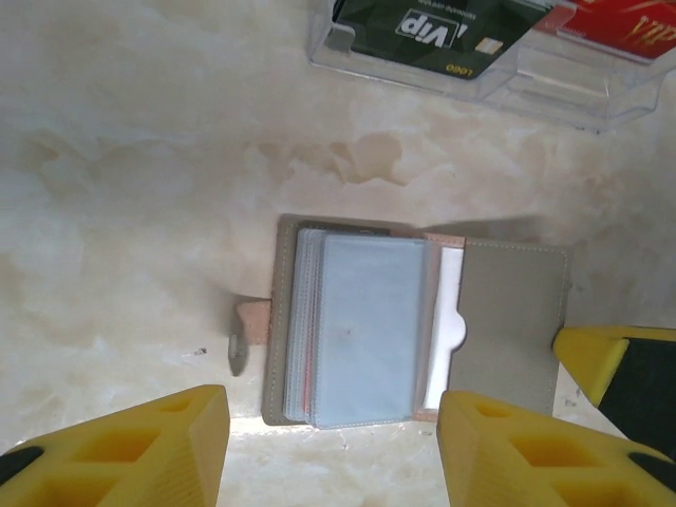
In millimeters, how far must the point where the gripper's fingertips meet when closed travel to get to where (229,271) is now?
120

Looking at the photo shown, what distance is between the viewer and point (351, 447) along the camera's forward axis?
0.735 ft

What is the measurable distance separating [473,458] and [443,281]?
0.516ft

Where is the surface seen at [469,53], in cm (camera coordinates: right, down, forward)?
(6.9, -10.2, 20.6)

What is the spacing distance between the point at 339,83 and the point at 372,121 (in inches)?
0.99

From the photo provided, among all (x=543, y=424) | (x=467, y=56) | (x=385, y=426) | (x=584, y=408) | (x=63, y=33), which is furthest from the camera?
(x=584, y=408)

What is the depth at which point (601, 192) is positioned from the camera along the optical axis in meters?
0.267

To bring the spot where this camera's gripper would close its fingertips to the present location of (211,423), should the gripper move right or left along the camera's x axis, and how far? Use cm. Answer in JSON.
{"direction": "left", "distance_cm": 2.4}

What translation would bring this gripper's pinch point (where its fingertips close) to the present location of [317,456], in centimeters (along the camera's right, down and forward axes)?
(-0.8, 7.1, 12.5)

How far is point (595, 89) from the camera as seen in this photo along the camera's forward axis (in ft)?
0.853

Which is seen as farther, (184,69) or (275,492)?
(275,492)

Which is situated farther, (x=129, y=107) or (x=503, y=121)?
(x=503, y=121)

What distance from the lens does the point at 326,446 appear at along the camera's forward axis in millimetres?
220

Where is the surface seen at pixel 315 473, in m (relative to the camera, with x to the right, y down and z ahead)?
(-0.008, 0.115, 0.219)

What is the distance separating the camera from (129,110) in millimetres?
182

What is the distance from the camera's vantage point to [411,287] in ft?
0.719

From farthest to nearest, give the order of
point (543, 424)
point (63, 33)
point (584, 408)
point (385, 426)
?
1. point (584, 408)
2. point (385, 426)
3. point (63, 33)
4. point (543, 424)

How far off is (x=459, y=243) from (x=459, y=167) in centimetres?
4.4

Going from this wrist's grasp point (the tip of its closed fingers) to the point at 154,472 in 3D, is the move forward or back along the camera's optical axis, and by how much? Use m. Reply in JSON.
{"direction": "back", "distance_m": 0.035}

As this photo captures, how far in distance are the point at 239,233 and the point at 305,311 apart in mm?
50

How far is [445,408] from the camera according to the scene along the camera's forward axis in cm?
8.9

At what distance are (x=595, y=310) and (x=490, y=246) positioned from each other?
10.5 centimetres

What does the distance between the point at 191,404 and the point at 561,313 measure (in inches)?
8.82

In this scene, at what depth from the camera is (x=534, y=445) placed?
7.1cm

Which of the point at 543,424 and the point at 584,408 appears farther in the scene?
the point at 584,408

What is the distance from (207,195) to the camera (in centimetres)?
19.4

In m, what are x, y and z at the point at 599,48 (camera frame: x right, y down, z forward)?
(0.148, -0.115, 0.226)
